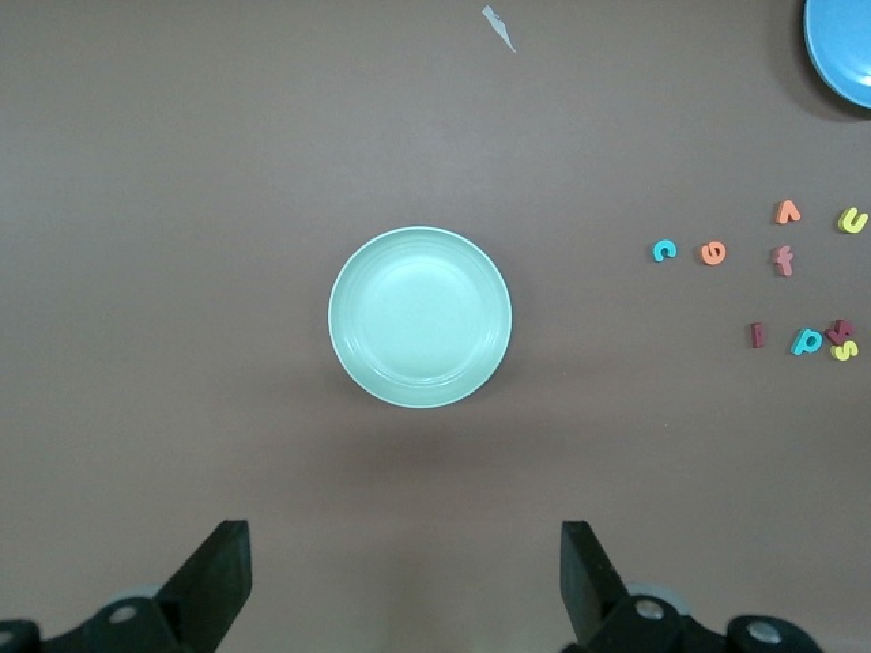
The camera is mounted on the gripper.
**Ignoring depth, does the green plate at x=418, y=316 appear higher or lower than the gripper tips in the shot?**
Higher.

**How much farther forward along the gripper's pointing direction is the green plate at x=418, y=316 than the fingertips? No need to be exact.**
43 cm.

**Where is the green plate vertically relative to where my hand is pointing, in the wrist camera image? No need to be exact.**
Up by 4 cm.

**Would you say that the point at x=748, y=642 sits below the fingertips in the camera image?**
Yes.

